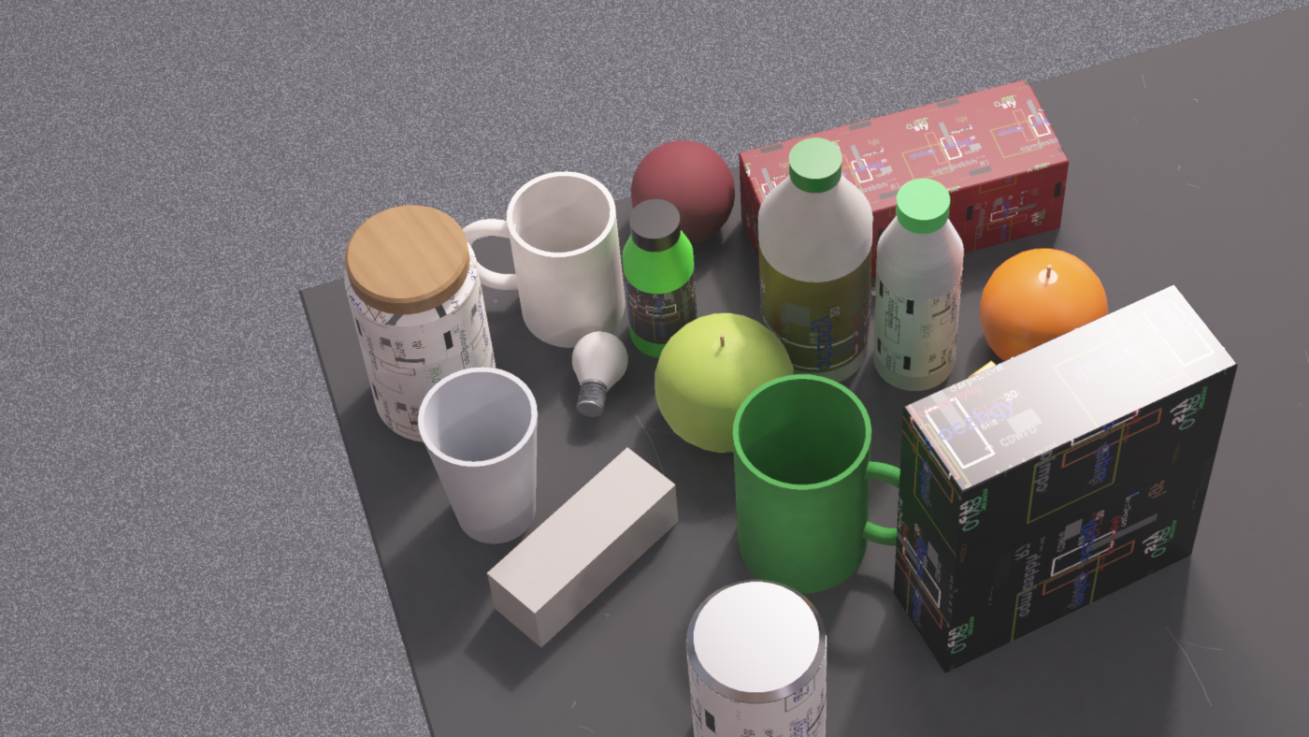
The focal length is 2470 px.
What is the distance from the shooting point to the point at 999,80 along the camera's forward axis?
2.847 m

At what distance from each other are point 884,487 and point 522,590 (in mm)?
232

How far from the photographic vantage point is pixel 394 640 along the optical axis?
8.089ft

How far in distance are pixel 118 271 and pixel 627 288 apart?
138.3 centimetres

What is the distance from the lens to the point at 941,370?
1.507 meters

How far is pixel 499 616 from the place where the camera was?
1440 mm

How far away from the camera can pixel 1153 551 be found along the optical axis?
1410mm

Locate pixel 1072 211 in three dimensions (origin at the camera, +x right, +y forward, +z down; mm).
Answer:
(270, 1590, -101)

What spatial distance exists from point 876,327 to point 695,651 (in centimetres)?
28.6

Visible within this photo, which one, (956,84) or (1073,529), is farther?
(956,84)

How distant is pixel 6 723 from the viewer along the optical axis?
2435 mm

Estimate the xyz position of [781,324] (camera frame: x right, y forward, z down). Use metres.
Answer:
(0.076, 1.481, -0.027)

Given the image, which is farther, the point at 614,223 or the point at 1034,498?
the point at 614,223

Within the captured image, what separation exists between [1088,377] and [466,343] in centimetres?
37.4

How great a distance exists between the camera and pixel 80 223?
9.176 ft

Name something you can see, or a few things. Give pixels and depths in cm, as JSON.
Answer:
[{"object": "bottle", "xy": [917, 290], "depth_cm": 143.2}, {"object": "ball", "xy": [687, 186], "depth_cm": 154.0}]

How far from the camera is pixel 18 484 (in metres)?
2.597

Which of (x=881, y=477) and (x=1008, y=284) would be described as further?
(x=1008, y=284)
